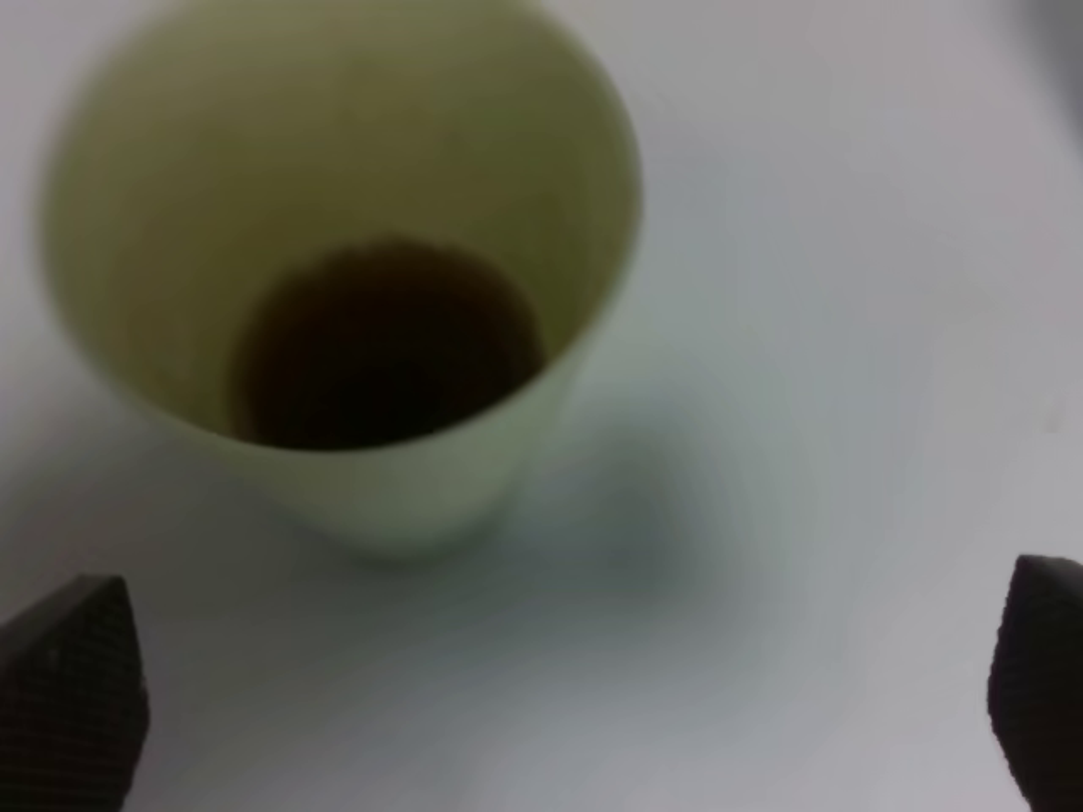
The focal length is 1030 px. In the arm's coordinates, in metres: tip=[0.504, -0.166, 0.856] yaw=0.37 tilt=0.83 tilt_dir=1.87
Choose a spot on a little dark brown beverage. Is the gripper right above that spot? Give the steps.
Little dark brown beverage: pixel (381, 347)
Where the gripper would land: (509, 750)
Gap right in the image: about -0.028 m
Gap up in the image: about 0.080 m
Image right, in the arm's axes = (cos(yaw), sin(yaw)) = (cos(0.37), sin(0.37)) = (0.932, 0.362)
Image up, in the arm's axes = (-sin(yaw), cos(yaw)) = (-0.362, 0.932)
Move = gap right * image right + gap up * image up = -0.028 * (0.932, 0.362) + 0.080 * (-0.362, 0.932) = (-0.055, 0.064) m
New position = tip + move = (0.504, -0.166) + (-0.055, 0.064) = (0.449, -0.102) m
Distance to move = sqrt((-0.055)^2 + 0.064^2) = 0.084 m
Lined up (within 0.02 m)? 0.084 >= 0.02, so no
